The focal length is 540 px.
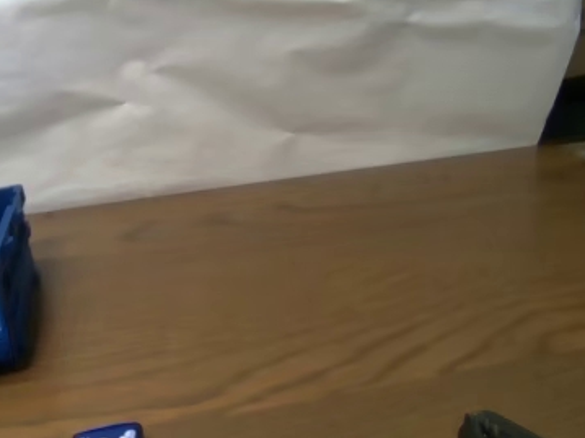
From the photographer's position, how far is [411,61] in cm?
62.9

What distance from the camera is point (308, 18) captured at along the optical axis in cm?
56.8

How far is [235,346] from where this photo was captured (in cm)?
37.6

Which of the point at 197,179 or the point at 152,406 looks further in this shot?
the point at 197,179

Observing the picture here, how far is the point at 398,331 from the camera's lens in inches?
15.55

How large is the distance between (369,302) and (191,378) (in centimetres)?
15.6

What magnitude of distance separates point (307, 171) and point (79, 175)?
267 mm

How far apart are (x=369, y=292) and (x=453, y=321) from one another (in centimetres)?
6.7

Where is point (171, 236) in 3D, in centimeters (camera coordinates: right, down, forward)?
(-12.1, 1.8, 52.3)

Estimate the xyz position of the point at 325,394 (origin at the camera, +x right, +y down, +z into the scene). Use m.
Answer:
(0.020, 0.111, 0.336)

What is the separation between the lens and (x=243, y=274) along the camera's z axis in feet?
1.51

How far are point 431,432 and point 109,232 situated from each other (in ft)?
1.20

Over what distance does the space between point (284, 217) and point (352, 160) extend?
0.15 meters

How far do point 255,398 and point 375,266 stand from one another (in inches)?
7.32

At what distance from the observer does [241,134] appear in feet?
1.99

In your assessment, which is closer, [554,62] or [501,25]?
[501,25]

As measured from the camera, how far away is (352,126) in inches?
25.45

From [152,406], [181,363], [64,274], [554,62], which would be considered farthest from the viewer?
[554,62]

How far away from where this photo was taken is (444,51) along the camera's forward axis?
63.5 cm

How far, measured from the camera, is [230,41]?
0.55 metres

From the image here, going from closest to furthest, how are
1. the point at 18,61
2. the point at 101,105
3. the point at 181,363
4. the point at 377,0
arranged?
1. the point at 181,363
2. the point at 18,61
3. the point at 101,105
4. the point at 377,0

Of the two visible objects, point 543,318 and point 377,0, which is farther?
point 377,0

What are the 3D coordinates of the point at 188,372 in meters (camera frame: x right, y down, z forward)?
(-0.071, 0.104, 0.351)
